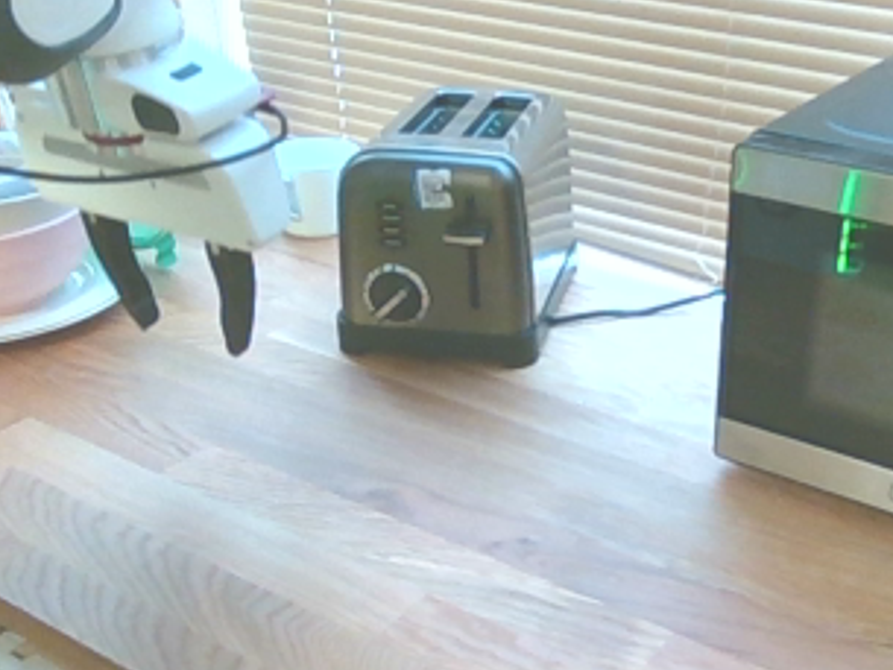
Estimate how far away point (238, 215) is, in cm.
72.2
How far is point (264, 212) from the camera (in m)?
0.73
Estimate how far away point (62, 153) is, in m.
0.77
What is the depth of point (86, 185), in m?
0.78
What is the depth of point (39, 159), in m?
0.79
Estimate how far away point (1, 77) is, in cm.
60.0
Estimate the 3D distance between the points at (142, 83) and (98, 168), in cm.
10.6
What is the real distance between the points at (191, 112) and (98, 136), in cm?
8.8
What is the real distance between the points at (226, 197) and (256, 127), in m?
0.05
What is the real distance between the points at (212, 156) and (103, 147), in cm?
10.7
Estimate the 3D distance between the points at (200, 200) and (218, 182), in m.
0.03
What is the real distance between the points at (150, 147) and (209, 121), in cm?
6.9
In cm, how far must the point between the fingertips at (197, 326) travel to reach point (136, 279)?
5.3
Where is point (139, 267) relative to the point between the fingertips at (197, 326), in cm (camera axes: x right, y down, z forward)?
-3.8, -4.1, -1.1
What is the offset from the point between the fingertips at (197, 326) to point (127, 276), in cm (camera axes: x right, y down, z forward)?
-4.5, -3.5, -1.4
